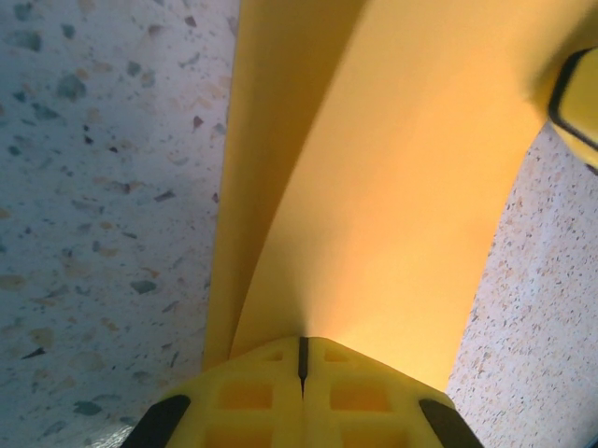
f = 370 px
Is the paper at (374, 177) nearer to the point the photo was taken from than pixel (462, 238)? True or false?
True.
what is distance of pixel (469, 281) to the camera
Measure in centimetres. Roughly is fine.
Approximately 13 cm.
What distance is pixel (154, 133) from the camera at? Measure in centimetres. Roughly is fine.
Approximately 6 cm.
